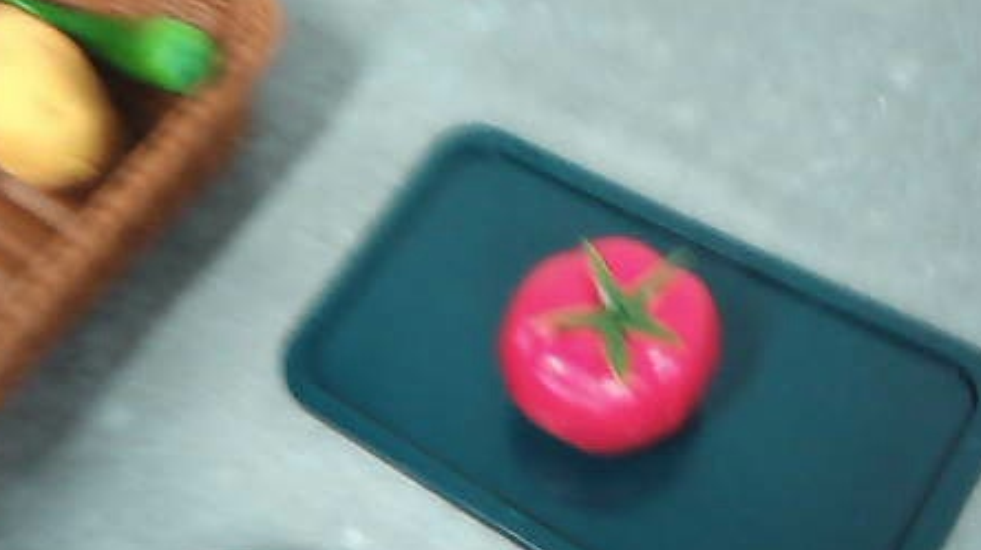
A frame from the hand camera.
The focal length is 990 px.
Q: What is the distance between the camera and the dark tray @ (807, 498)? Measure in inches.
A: I'd estimate 15.2 inches.
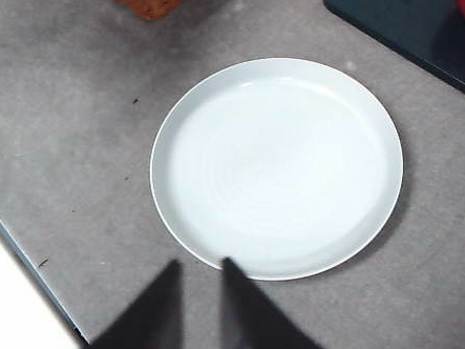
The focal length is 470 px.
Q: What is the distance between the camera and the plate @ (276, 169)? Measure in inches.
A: I'd estimate 14.3 inches.
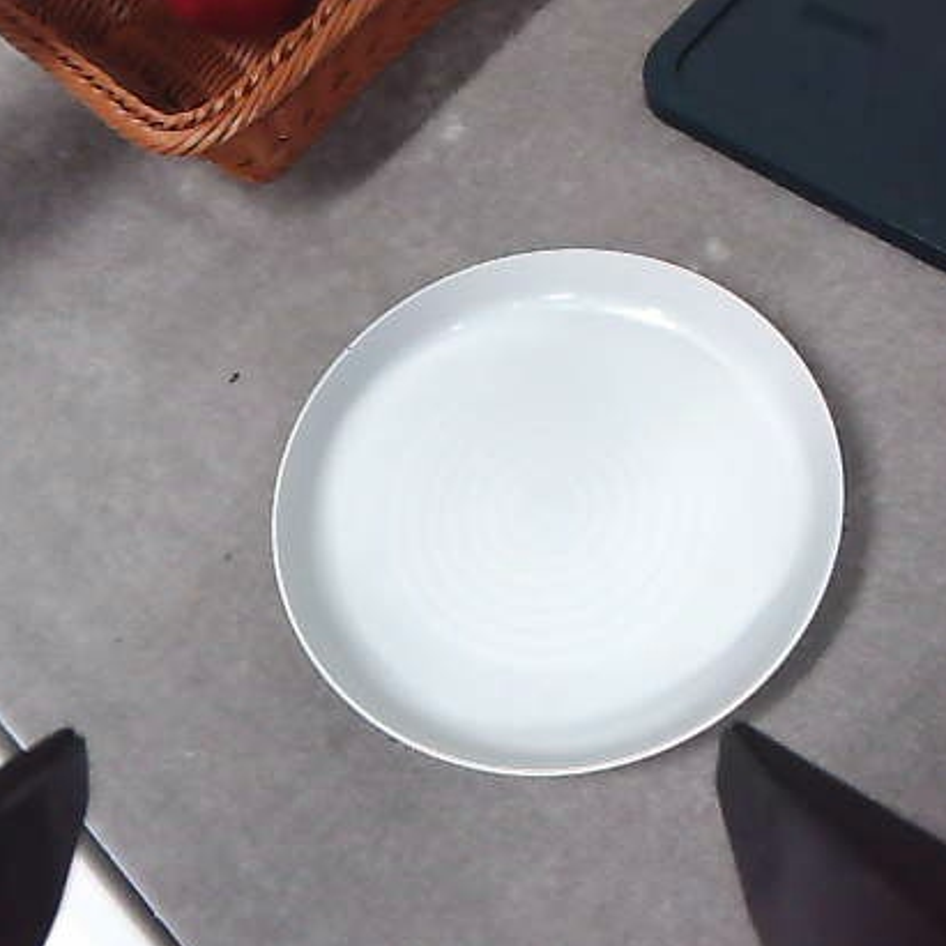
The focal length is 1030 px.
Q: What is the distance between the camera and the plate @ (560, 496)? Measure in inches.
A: I'd estimate 13.9 inches.
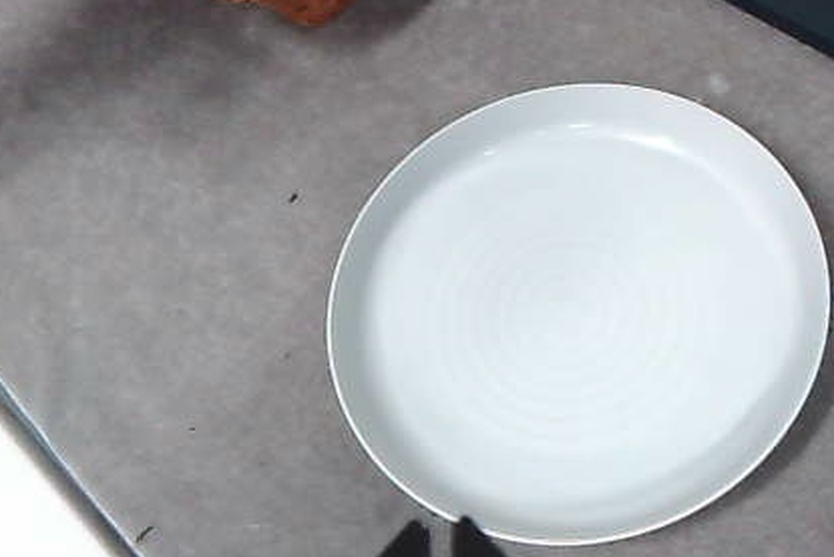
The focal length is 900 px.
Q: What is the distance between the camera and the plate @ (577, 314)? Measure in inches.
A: I'd estimate 13.7 inches.
